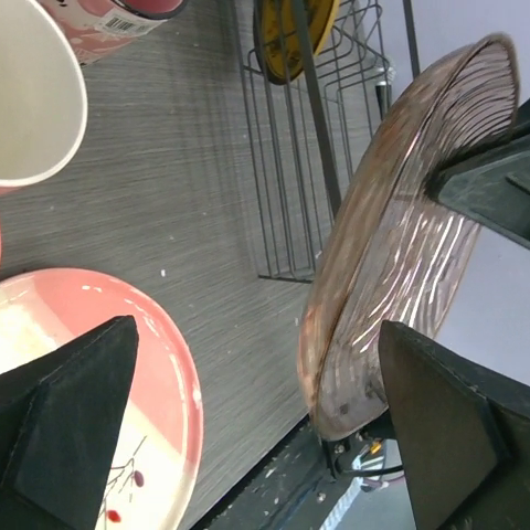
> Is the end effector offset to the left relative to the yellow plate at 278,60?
yes
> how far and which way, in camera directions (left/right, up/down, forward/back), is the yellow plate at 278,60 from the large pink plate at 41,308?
right by 0.141 m / up by 0.210 m / forward by 0.158 m
